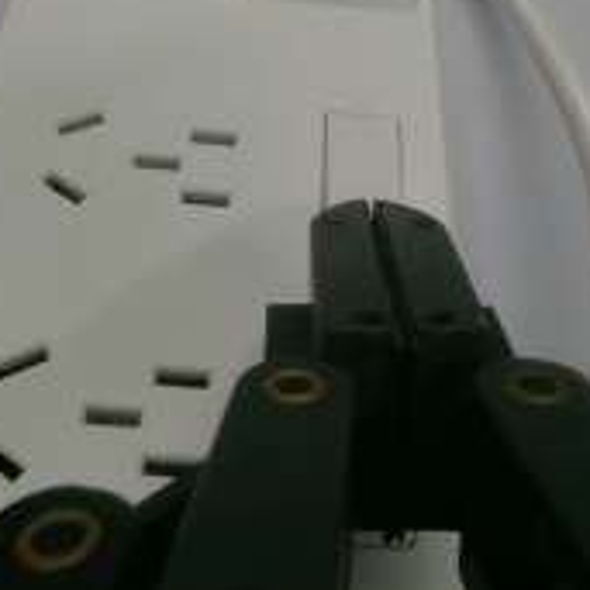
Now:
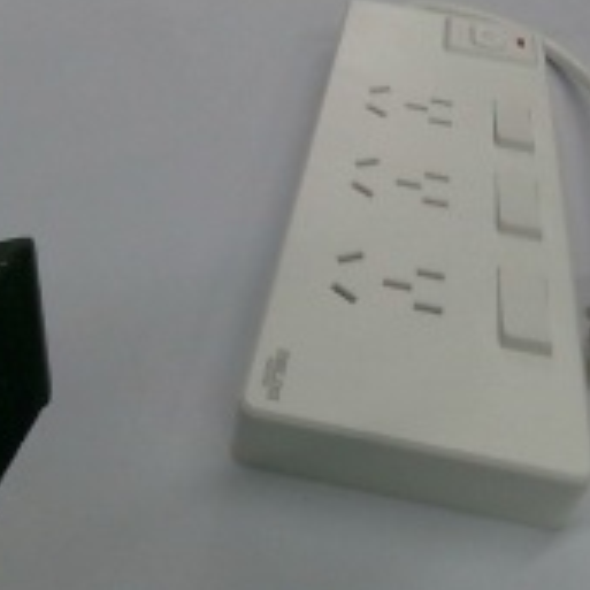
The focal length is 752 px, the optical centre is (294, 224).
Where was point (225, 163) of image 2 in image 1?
out of view
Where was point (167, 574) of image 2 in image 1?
out of view
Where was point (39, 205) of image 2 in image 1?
out of view
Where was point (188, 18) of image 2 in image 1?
out of view
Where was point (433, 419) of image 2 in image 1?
out of view
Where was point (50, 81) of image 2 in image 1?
out of view
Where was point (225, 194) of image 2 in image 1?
out of view
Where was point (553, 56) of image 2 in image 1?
out of view
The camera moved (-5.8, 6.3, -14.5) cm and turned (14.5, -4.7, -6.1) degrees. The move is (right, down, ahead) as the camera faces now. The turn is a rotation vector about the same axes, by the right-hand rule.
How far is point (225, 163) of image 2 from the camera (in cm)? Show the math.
Match in image 1: out of view, so can't triangulate
Depth ≈ 27.9 cm
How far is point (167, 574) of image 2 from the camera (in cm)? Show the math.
Match in image 1: out of view, so can't triangulate
Depth ≈ 17.3 cm
